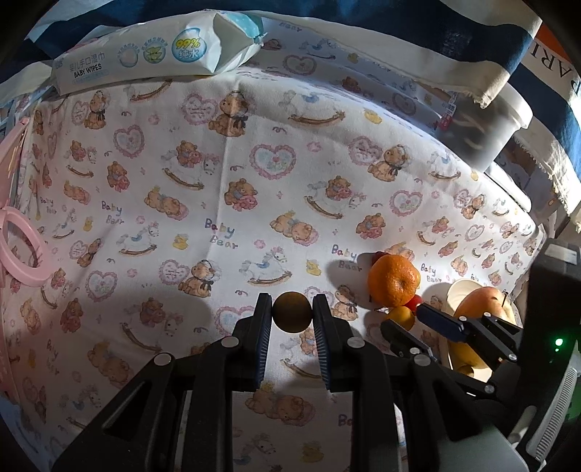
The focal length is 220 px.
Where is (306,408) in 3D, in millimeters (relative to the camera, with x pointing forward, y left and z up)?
(129, -13, -120)

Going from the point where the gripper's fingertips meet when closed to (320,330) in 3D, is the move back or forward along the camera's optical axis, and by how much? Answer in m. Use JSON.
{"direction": "back", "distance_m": 0.039}

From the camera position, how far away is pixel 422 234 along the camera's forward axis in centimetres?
22.0

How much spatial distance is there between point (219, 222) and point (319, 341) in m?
0.156

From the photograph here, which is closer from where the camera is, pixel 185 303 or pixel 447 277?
pixel 185 303

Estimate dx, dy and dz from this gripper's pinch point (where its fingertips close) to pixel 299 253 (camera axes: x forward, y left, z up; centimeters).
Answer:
(9.2, -1.0, 2.3)

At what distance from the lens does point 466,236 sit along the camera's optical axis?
22.3 centimetres

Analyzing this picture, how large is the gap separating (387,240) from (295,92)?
175 millimetres

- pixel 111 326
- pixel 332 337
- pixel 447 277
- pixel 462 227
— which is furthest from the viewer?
pixel 447 277

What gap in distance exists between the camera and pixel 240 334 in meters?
0.087

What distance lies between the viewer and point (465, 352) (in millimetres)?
150

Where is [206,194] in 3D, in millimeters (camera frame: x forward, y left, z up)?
(188, 74, 43)

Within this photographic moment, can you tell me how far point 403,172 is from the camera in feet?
0.560

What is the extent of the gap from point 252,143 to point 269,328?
13.1 cm

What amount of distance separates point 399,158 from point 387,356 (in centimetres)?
15.4

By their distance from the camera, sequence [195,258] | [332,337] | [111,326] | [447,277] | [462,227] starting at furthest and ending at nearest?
[447,277] > [462,227] > [195,258] > [111,326] > [332,337]

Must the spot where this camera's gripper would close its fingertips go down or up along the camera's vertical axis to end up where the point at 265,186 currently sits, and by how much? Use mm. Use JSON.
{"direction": "up", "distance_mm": 82}

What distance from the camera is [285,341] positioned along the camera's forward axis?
0.162 metres

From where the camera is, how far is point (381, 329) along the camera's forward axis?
0.548 feet

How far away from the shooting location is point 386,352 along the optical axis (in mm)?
172

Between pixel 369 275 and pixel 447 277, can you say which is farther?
pixel 447 277

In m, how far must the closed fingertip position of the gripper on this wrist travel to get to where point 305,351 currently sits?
0.060

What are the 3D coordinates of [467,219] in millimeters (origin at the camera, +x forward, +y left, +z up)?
(203, -212, 27)

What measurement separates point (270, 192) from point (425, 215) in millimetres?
160

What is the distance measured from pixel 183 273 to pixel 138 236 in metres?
0.068

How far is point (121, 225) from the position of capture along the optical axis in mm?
187

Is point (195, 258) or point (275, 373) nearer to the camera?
point (275, 373)
